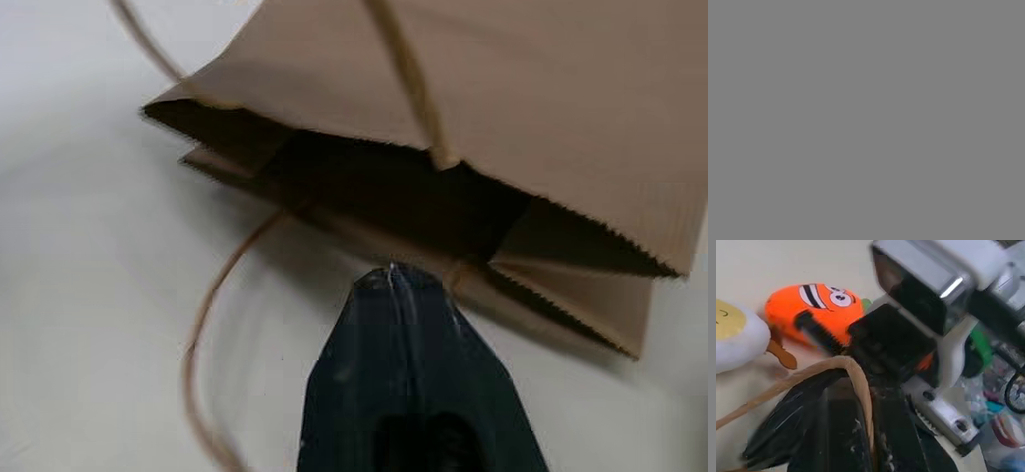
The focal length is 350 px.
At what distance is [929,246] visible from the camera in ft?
0.434

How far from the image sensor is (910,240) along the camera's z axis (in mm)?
134

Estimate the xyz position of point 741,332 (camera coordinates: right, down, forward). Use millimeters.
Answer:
(-98, -18, 253)

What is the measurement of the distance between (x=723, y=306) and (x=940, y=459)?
0.239 m

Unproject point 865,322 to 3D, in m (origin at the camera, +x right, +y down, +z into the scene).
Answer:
(-0.003, -0.019, 0.198)

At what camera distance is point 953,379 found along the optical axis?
0.227 metres

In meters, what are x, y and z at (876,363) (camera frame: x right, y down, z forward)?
(0.003, 0.004, 0.187)

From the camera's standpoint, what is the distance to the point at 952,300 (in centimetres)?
13.3

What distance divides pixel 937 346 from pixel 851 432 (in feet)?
0.486

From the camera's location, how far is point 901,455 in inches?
2.45

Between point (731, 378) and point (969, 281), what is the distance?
8.38 inches

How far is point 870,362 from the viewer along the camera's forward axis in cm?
18.8

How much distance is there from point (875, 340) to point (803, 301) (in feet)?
0.538

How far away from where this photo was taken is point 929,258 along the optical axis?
0.133m

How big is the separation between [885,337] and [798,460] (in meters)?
0.134

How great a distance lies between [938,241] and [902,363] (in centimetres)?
7.3

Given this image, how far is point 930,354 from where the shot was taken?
20.0 cm

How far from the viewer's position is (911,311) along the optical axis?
6.54 inches
